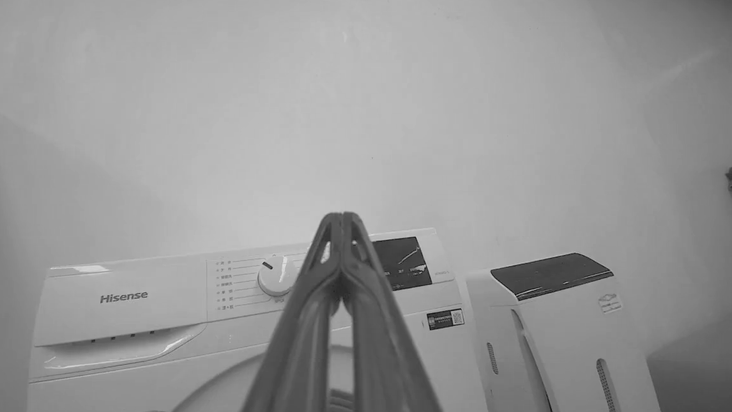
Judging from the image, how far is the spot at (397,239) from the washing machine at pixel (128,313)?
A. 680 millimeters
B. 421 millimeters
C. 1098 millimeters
B.
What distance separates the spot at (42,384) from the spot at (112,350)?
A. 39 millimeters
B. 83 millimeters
B.
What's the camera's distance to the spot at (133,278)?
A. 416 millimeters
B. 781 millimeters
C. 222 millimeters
A.
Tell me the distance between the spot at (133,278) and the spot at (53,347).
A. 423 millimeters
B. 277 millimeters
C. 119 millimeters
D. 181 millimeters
C.
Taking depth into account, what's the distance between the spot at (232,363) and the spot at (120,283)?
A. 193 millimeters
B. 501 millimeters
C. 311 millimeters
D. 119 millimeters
A.
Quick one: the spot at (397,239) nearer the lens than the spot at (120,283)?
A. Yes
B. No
B.
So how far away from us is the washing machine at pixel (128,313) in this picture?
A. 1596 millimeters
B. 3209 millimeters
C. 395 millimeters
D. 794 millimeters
C.
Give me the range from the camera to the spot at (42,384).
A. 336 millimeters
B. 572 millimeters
A.
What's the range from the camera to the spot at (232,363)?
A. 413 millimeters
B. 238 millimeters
A.
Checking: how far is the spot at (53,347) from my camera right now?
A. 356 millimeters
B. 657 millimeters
A.
